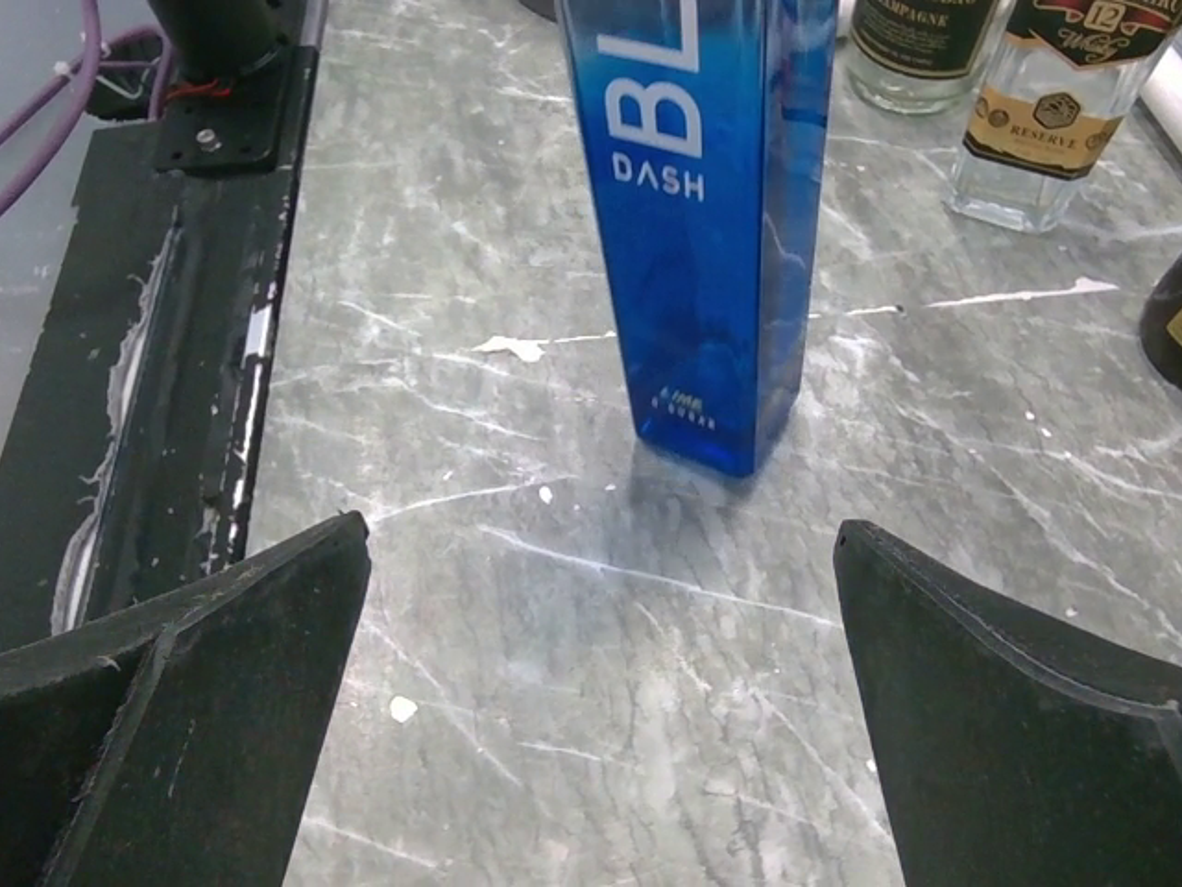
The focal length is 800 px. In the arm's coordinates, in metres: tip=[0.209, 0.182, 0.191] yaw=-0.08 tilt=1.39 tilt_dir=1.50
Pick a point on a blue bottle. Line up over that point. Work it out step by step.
Blue bottle: at (697, 72)
Spot straight below the gripper: (625, 727)
Gap right in the picture ≈ 0.023 m
Gap up in the picture ≈ 0.118 m
Picture right, in the arm's axes = (cos(yaw), sin(yaw)) = (cos(-0.08), sin(-0.08)) = (0.997, -0.080)
Picture up, in the arm's axes = (-sin(yaw), cos(yaw)) = (0.080, 0.997)
Move = gap right × picture right + gap up × picture up = 0.023 × (0.997, -0.080) + 0.118 × (0.080, 0.997) = (0.032, 0.116) m
Goal = tip + move = (0.209, 0.182) + (0.032, 0.116) = (0.241, 0.298) m
Length of the move = √(0.032² + 0.116²) = 0.120 m
Lined up before the move (within 0.02 m)? 0.120 ≥ 0.02, so no
